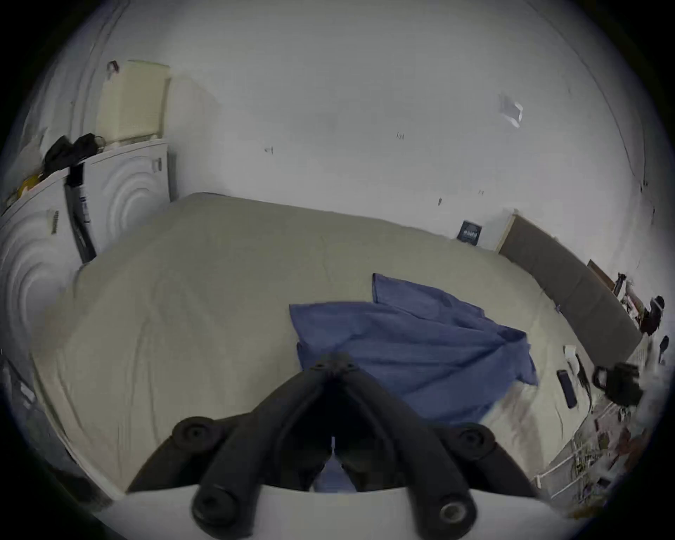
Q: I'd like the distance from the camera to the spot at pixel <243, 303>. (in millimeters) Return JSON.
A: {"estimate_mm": 375}
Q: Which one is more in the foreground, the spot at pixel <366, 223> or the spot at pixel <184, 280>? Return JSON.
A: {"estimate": "spot at pixel <184, 280>"}
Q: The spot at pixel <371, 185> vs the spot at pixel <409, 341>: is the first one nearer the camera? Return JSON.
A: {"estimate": false}
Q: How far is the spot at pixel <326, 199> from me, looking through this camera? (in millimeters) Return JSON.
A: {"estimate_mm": 1011}
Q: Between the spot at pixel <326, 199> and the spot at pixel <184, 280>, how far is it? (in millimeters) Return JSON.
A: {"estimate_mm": 806}
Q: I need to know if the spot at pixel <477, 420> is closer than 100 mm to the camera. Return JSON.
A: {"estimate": false}
